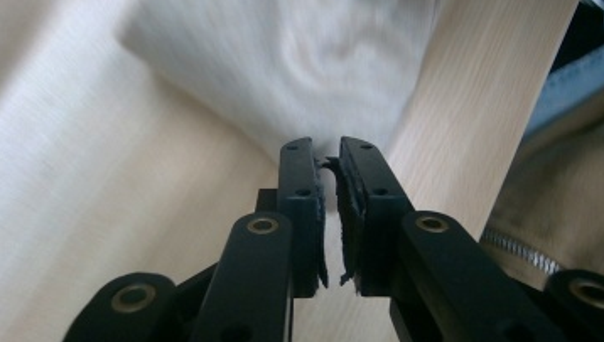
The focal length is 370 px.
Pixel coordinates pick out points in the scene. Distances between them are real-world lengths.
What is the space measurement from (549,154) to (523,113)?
0.269 feet

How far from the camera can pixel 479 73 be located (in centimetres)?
16.1

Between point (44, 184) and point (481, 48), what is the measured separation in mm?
178

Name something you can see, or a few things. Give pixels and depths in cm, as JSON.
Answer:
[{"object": "cloth", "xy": [312, 49], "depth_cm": 12.8}]

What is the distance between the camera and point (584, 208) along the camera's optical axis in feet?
0.64

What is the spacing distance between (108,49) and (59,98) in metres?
0.02

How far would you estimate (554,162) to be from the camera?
0.22 meters

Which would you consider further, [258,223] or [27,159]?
[27,159]

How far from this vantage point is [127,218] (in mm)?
122

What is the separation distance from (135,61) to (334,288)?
0.11 meters

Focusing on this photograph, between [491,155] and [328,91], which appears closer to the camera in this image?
[328,91]

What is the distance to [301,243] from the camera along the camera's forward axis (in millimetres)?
83

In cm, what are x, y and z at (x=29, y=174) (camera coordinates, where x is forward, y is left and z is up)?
(11.5, 8.7, -0.1)

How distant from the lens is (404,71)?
14.9cm

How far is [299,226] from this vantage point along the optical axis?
3.24 inches

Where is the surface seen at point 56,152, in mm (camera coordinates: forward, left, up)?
(118, 80, 6)

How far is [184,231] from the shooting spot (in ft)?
0.41
